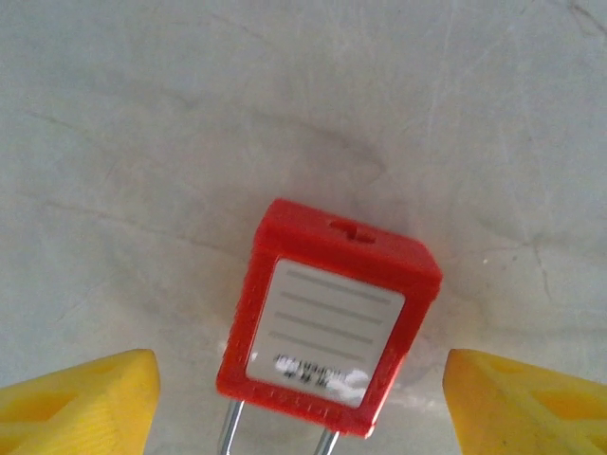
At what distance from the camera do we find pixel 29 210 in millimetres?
100

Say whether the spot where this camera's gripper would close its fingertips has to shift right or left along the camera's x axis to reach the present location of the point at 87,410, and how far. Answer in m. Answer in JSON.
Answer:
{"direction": "left", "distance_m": 0.037}

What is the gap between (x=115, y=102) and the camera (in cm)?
8.9

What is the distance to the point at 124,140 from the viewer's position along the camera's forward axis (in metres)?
0.09

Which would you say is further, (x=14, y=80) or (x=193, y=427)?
(x=193, y=427)

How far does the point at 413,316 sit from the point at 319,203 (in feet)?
0.11

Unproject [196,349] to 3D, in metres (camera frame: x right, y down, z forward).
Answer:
(-0.030, 0.035, 0.109)

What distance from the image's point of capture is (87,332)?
0.11 metres

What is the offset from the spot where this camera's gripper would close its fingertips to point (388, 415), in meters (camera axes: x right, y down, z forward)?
(0.026, 0.020, 0.017)

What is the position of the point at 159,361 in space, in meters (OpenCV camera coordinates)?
(-0.042, 0.040, 0.111)

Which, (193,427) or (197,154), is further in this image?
(193,427)

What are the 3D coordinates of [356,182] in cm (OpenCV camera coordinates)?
(1.4, -1.1, 8.9)

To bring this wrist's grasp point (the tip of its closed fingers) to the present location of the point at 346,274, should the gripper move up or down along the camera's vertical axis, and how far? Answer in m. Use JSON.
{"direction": "up", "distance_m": 0.026}

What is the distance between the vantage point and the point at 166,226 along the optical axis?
3.84 inches

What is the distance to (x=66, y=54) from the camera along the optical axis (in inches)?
3.40

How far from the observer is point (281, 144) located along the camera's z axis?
0.09 meters

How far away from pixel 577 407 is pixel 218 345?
0.09 metres

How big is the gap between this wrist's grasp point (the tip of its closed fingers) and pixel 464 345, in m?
0.04

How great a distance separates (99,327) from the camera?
110 mm

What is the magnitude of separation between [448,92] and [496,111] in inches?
0.46

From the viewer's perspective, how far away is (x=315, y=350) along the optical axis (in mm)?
81

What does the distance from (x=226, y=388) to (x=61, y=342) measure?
62 mm

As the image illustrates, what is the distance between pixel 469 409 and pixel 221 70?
0.09 metres
